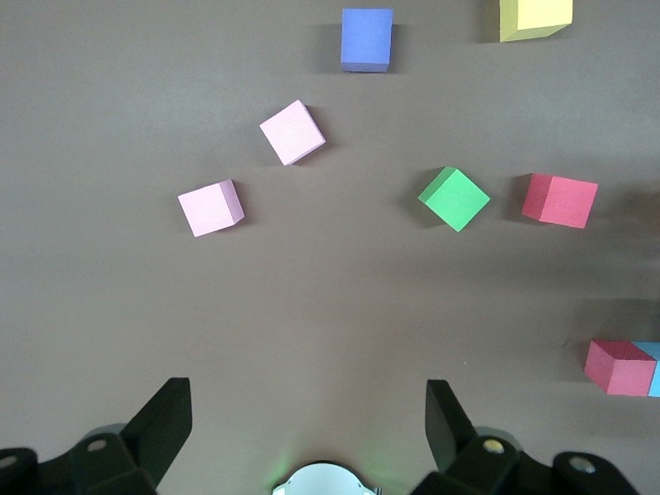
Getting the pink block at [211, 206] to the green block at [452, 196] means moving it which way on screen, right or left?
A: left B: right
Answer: B
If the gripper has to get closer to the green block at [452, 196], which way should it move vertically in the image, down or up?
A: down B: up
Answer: B
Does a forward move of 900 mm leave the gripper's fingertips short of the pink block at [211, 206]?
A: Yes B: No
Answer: B
